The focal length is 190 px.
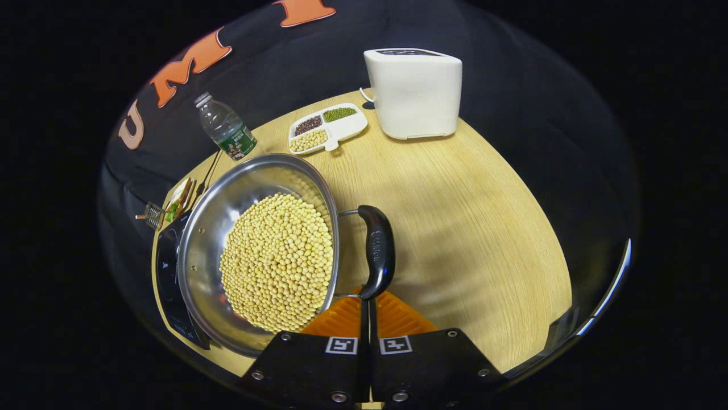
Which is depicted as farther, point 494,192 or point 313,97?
point 313,97

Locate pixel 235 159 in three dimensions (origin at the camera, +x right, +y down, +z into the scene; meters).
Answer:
(-0.222, -0.097, 0.241)

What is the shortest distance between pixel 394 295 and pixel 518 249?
14.3 centimetres

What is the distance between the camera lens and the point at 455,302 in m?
0.132

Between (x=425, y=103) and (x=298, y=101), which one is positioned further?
(x=298, y=101)

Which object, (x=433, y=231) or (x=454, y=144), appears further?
(x=454, y=144)

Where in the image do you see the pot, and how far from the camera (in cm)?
[261, 255], 19.1 cm

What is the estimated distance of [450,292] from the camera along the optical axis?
139 millimetres

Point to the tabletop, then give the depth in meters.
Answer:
(455, 228), 0.171 meters

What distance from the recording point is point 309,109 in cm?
41.3

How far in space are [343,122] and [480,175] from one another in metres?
0.246

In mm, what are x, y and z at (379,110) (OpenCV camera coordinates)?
(20, -163, 230)

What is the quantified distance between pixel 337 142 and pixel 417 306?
10.44 inches

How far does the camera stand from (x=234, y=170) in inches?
8.19

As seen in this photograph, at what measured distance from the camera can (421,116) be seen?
20.1 cm

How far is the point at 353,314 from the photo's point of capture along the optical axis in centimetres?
9.6

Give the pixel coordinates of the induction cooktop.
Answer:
[168, 285]

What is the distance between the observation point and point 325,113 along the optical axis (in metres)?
0.337

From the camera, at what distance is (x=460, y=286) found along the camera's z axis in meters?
0.139

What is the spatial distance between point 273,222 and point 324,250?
0.288 ft
